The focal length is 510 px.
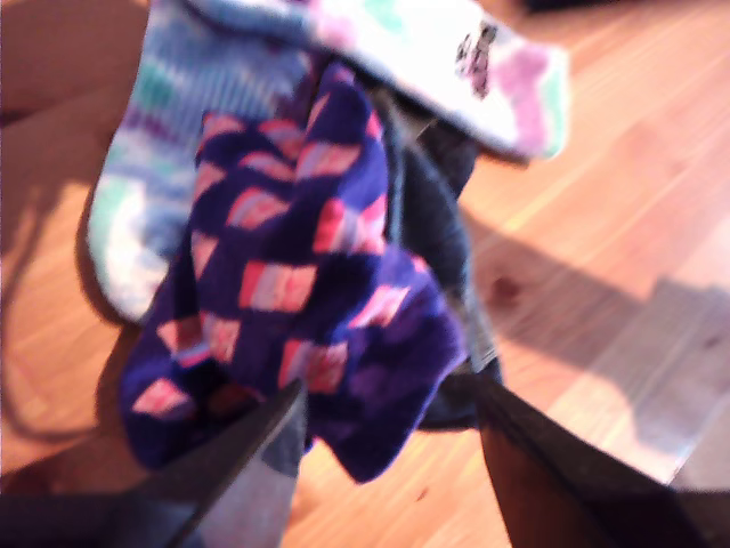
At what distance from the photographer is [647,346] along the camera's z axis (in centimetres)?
31.6

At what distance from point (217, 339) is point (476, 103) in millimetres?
177

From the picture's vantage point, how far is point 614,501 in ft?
0.227

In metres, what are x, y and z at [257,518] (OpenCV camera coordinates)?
(-0.022, 0.043, 0.096)

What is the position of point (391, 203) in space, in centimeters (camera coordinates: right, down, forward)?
(0.6, -3.4, 21.8)

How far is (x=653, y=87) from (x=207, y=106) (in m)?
0.304

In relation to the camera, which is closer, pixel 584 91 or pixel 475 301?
pixel 475 301

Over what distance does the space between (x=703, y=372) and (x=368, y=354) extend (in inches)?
10.99

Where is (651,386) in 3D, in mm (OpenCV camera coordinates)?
(165, 62, 313)

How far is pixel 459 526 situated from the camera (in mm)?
243

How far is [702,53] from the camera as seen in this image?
0.391 meters

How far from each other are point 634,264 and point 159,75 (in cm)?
28.2

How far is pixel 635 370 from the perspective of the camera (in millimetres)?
310

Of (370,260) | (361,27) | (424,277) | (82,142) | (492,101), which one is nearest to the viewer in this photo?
(370,260)

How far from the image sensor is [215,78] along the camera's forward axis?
8.43 inches

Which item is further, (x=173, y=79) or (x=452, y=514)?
(x=452, y=514)

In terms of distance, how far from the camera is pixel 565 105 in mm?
281

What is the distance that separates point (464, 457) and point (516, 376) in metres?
0.051

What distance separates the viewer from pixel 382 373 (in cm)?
15.5

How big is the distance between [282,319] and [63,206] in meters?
0.103

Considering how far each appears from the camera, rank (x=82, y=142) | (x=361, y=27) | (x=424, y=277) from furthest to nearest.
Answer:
(x=361, y=27) > (x=82, y=142) > (x=424, y=277)

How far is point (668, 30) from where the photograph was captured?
0.377m
